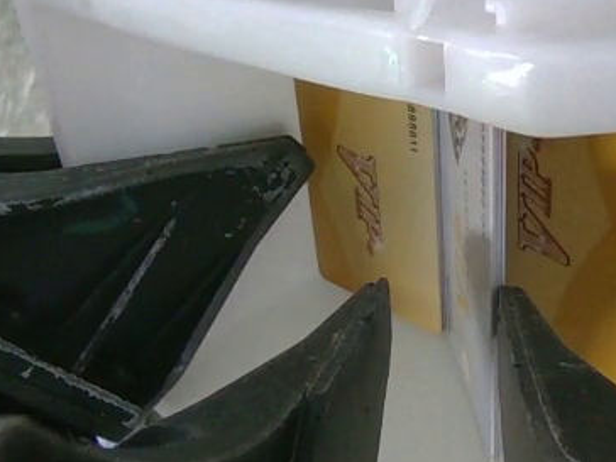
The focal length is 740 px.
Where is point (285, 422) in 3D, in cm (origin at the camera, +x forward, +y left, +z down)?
(8.1, 0.2, 2.0)

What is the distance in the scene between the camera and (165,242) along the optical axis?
0.197 meters

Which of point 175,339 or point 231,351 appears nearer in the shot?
point 175,339

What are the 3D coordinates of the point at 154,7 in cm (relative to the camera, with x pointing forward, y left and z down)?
(13.7, 2.6, -4.0)

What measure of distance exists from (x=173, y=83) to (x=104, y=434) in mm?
85

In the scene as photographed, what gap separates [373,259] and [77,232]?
0.255 ft

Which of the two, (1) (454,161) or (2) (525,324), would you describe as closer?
(2) (525,324)

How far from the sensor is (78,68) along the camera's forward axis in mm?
180

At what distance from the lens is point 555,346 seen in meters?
0.102

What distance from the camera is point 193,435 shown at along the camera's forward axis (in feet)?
0.253

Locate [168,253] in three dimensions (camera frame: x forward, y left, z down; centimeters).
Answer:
(19.8, 3.4, 0.5)

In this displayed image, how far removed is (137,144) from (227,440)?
13.1 centimetres

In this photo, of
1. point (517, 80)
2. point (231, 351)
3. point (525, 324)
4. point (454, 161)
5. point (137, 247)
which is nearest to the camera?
point (517, 80)

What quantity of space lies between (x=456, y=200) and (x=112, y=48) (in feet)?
0.282

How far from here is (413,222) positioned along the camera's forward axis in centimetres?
19.5

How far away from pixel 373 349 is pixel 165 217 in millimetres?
89

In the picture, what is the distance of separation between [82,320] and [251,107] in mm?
68

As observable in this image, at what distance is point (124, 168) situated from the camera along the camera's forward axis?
18.8 cm

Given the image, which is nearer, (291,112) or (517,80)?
(517,80)

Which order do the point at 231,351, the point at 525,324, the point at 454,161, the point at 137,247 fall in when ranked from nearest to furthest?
the point at 525,324, the point at 454,161, the point at 137,247, the point at 231,351

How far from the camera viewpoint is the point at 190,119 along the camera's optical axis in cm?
19.8

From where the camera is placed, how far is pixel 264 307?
22.9 cm

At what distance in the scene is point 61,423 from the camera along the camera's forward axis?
0.182 meters
